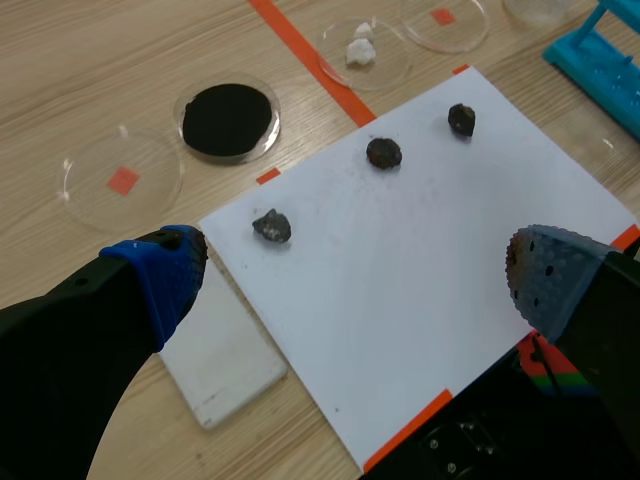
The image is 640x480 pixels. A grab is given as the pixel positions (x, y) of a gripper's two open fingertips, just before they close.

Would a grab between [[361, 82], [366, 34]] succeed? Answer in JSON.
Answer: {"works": false, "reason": "blocked"}

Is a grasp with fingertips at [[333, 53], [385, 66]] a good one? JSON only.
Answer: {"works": true}

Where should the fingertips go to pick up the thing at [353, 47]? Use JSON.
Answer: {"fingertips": [[334, 55], [385, 59]]}

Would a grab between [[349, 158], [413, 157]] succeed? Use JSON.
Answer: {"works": true}

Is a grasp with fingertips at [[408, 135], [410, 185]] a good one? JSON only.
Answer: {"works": false, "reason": "misses"}

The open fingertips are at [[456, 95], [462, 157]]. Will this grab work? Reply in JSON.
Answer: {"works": true}

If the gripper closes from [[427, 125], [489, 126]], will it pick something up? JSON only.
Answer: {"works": true}

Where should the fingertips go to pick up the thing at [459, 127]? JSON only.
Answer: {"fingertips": [[434, 113], [483, 137]]}

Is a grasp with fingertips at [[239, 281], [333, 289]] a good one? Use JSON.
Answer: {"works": false, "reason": "misses"}

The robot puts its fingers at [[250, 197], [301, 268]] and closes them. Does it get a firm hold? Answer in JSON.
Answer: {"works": true}

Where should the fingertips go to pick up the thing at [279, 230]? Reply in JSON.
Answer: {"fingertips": [[245, 240], [297, 219]]}

